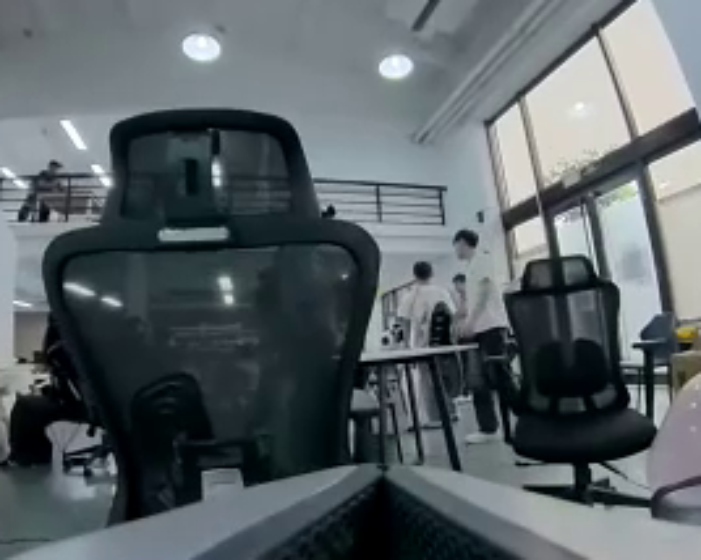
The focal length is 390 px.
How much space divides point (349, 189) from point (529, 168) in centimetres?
294.4

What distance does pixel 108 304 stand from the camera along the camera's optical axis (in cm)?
54.8

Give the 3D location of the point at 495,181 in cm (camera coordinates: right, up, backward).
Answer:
(239.4, 163.7, -619.5)

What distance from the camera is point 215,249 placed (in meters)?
0.545

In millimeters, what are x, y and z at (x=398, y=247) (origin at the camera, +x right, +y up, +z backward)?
(827, 564, -6746)

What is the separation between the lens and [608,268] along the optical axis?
4263 mm

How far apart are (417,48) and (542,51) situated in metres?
2.099

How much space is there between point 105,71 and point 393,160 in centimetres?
494.6

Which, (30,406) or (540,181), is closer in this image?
(30,406)

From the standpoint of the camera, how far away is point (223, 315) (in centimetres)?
58.4

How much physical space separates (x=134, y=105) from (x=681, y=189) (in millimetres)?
7332

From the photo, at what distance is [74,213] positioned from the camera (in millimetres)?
5571

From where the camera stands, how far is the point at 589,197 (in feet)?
14.575

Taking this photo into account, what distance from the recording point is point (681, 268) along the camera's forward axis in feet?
11.005

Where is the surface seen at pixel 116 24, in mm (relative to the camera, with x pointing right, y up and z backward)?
(-3606, 3844, -4978)

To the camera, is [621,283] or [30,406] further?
[621,283]

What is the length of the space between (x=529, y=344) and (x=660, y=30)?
4334 millimetres

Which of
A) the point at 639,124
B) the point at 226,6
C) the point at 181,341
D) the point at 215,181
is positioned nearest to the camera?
the point at 215,181

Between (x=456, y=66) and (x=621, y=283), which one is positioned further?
(x=456, y=66)

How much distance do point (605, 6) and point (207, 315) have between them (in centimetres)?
576.3

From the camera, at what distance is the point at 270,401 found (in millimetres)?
638

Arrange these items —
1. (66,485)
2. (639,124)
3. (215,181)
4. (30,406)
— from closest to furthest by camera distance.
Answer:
(215,181)
(66,485)
(30,406)
(639,124)

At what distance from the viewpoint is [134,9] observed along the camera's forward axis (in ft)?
15.705
